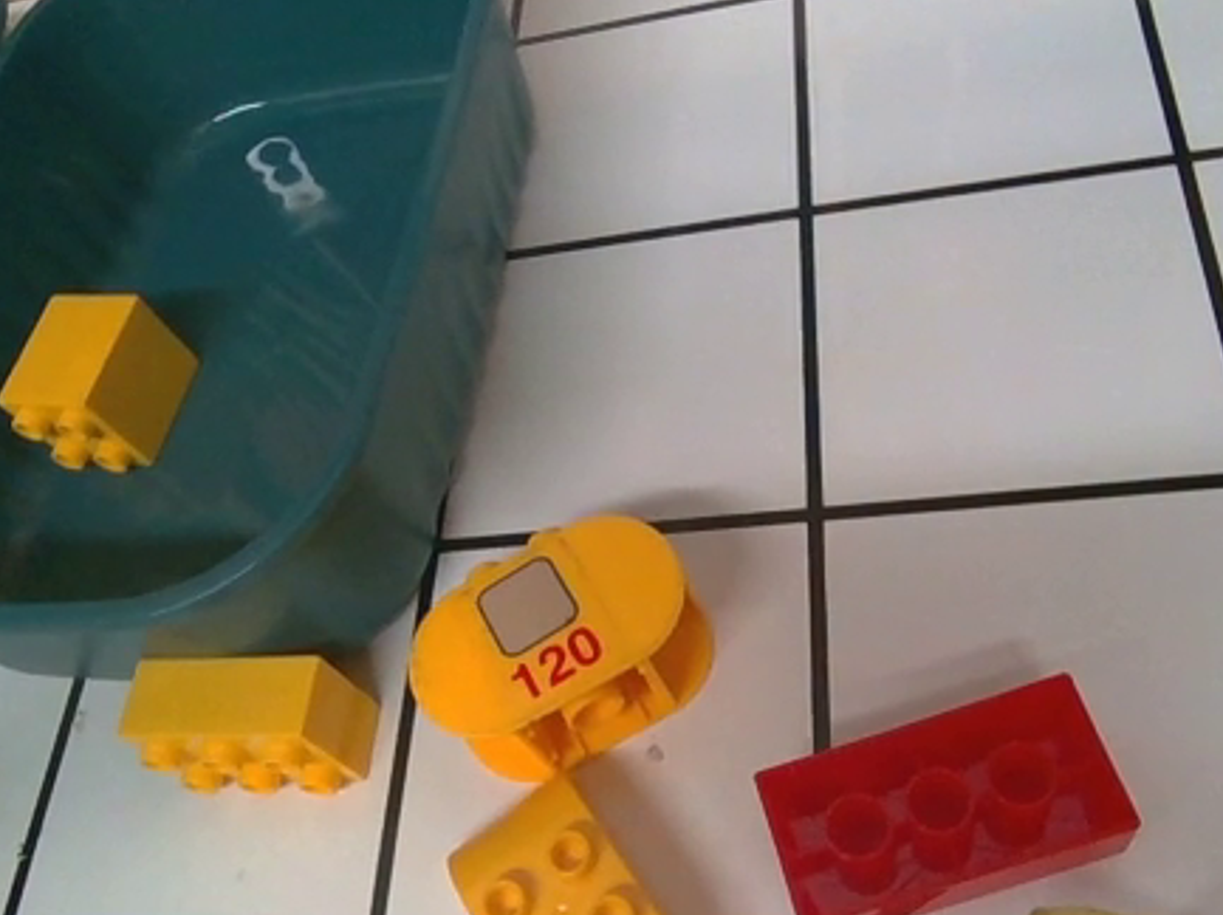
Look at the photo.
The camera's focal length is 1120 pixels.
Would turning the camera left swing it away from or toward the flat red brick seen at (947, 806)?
away from
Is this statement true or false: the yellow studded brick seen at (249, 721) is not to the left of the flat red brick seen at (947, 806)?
false
